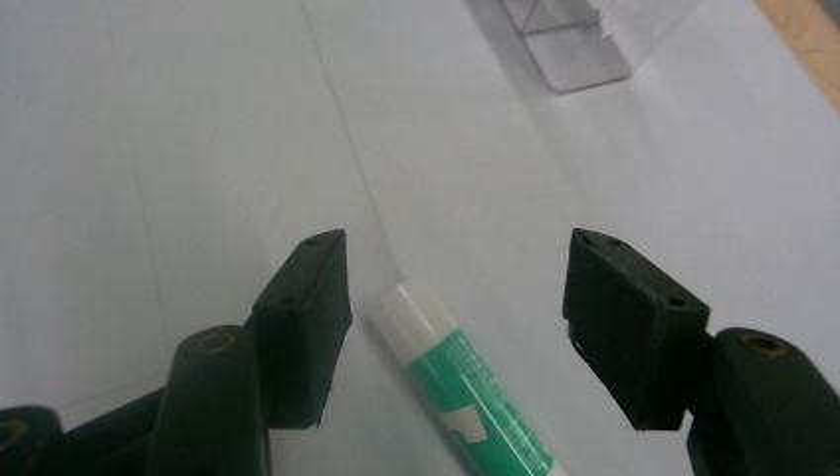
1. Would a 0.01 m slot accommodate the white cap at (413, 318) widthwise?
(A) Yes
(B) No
B
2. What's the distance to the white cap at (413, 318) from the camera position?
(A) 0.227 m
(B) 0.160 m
B
